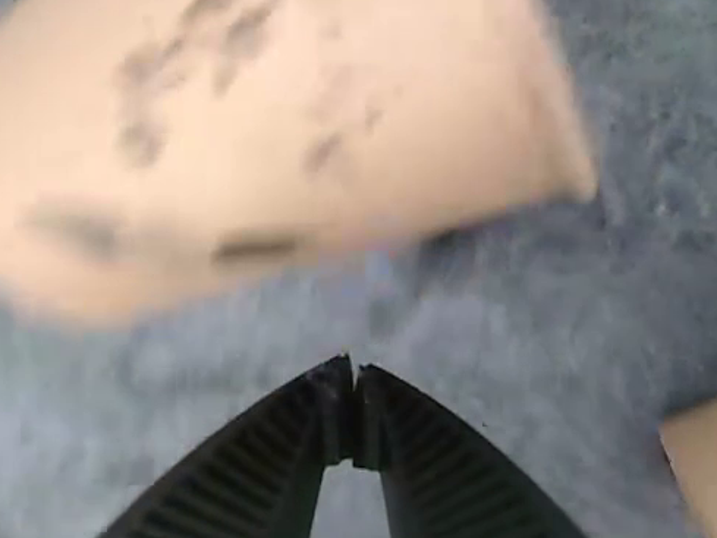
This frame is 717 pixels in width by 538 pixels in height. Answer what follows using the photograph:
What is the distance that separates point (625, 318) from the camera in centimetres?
15.6

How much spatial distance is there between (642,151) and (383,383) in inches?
3.11

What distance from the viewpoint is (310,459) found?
0.354 feet

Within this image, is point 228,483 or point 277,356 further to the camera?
point 277,356

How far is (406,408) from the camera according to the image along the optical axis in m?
0.114

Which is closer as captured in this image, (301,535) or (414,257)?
(301,535)

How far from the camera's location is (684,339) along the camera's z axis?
6.19 inches

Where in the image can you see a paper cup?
[242,113]

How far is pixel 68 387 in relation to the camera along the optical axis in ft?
0.545

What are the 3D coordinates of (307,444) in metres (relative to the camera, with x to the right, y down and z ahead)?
(-0.008, 0.028, 0.106)

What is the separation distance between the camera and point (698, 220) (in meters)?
0.149

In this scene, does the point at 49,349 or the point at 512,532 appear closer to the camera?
the point at 512,532

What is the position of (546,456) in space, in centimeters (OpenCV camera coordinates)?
(4.8, 4.8, 16.8)

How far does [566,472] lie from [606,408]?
0.021 metres

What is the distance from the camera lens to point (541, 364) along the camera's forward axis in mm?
160

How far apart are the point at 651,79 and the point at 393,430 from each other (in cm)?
9.4

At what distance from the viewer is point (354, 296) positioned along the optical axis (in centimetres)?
15.7

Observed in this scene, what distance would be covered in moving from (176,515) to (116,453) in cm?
9.0
